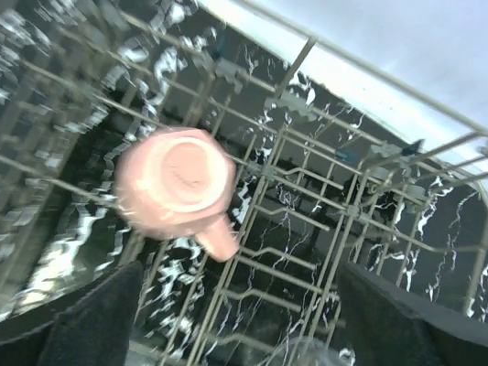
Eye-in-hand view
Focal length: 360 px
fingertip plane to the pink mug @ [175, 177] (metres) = 0.08
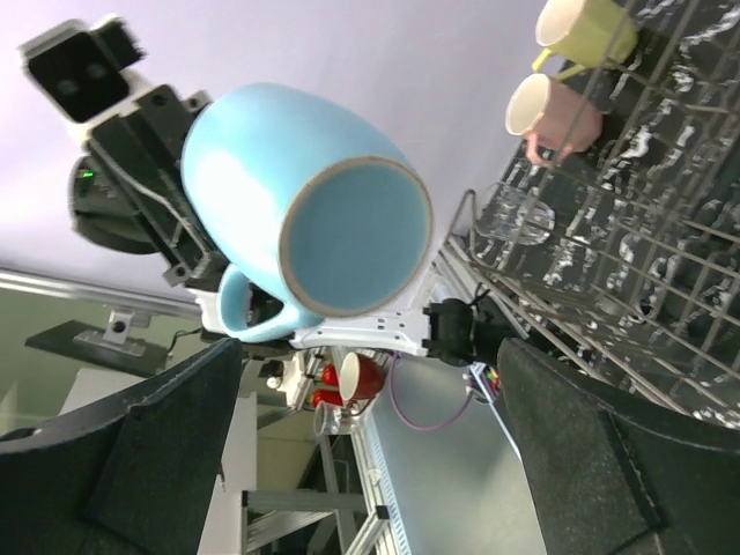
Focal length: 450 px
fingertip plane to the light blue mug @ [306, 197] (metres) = 0.02
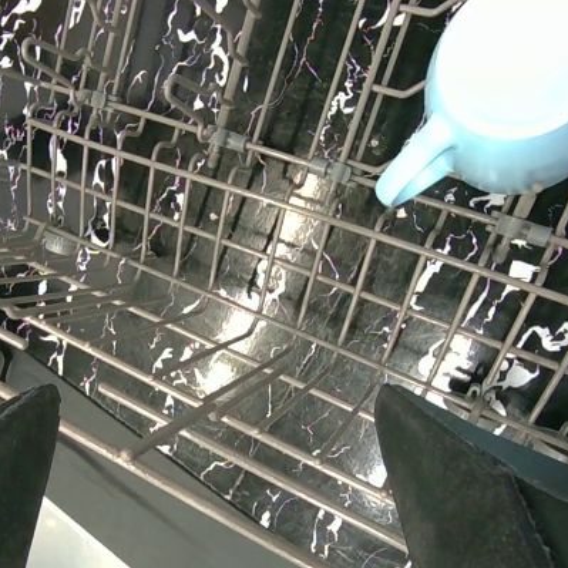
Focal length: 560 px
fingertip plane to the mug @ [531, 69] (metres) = 0.11
